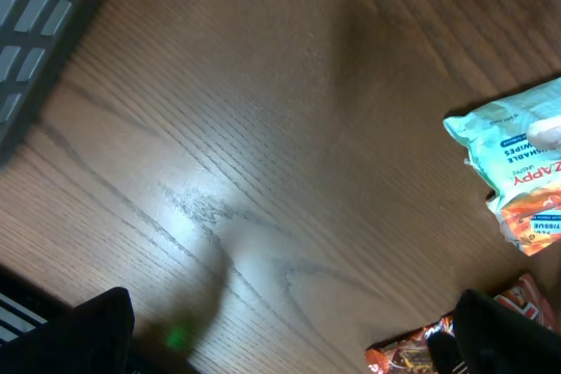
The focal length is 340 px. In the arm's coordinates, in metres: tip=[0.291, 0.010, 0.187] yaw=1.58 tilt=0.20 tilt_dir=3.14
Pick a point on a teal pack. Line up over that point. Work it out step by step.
Teal pack: at (516, 167)
Going straight down, the gripper lands at: (292, 168)
Error right in the picture ~ 0.163 m
Error up in the picture ~ 0.010 m
Picture right, in the arm's axes = (cos(yaw), sin(yaw)) = (cos(1.58), sin(1.58)) = (-0.009, 1.000)
Picture up, in the arm's axes = (-sin(yaw), cos(yaw)) = (-1.000, -0.009)
Move = error right * picture right + error up * picture up = 0.163 * (-0.009, 1.000) + 0.010 * (-1.000, -0.009) = (-0.011, 0.163) m
Target = tip + move = (0.291, 0.010) + (-0.011, 0.163) = (0.280, 0.173) m
Distance to move = sqrt((-0.011)**2 + 0.163**2) = 0.163 m
Already lined up (within 0.02 m)? 0.163 >= 0.02, so no
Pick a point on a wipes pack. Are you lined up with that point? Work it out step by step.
Wipes pack: at (537, 133)
Going straight down, the gripper lands at: (292, 168)
Error right in the picture ~ 0.178 m
Error up in the picture ~ 0.035 m
Picture right, in the arm's axes = (cos(yaw), sin(yaw)) = (cos(1.58), sin(1.58)) = (-0.009, 1.000)
Picture up, in the arm's axes = (-sin(yaw), cos(yaw)) = (-1.000, -0.009)
Move = error right * picture right + error up * picture up = 0.178 * (-0.009, 1.000) + 0.035 * (-1.000, -0.009) = (-0.037, 0.178) m
Target = tip + move = (0.291, 0.010) + (-0.037, 0.178) = (0.254, 0.188) m
Distance to move = sqrt((-0.037)**2 + 0.178**2) = 0.182 m
Lined up (within 0.02 m)? 0.182 >= 0.02, so no
